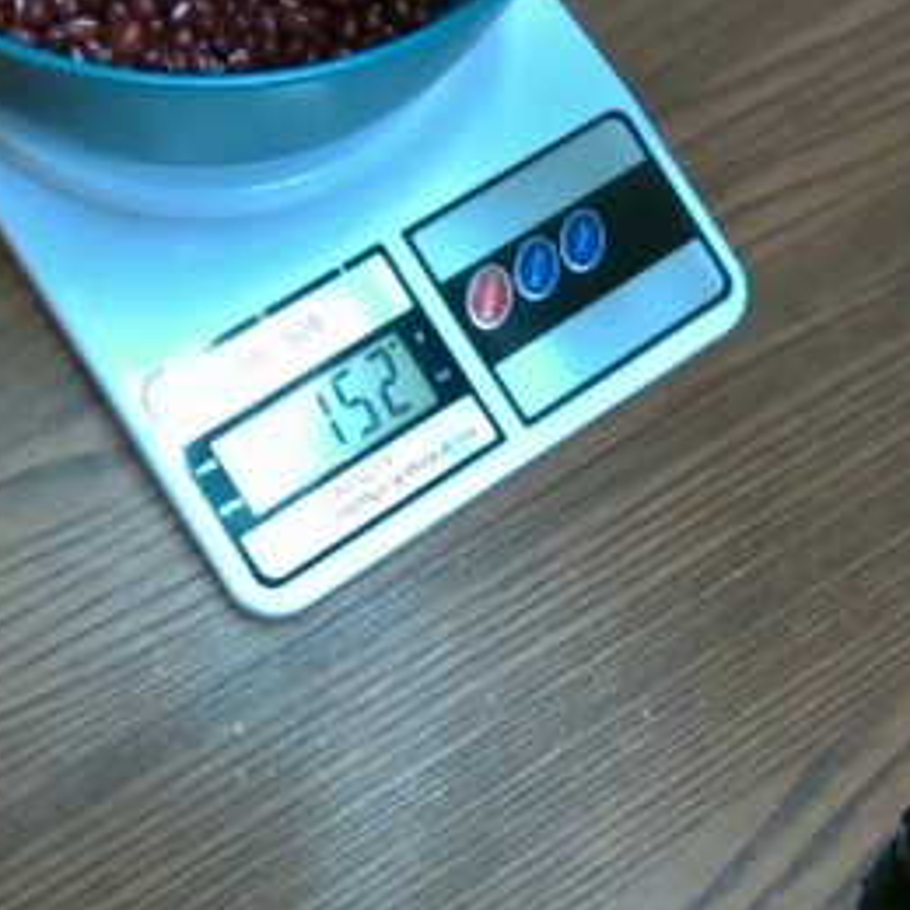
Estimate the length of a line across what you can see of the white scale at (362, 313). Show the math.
True size ~ 15.0 cm
Edge pixels: (72, 340), (574, 21)
Size in pixels = sqrt((574 - 72)**2 + (340 - 21)**2) = 595 px
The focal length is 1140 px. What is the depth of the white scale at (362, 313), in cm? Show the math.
Depth = focal length * true size / size in pixels = 1140 * 15.0 / 595 = 28.7 cm
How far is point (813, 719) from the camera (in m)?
0.278
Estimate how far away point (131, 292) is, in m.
0.262
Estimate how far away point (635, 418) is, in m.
0.291
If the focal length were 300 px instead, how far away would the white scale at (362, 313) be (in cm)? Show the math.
Depth = focal length * true size / size in pixels = 300 * 15.0 / 595 = 7.6 cm
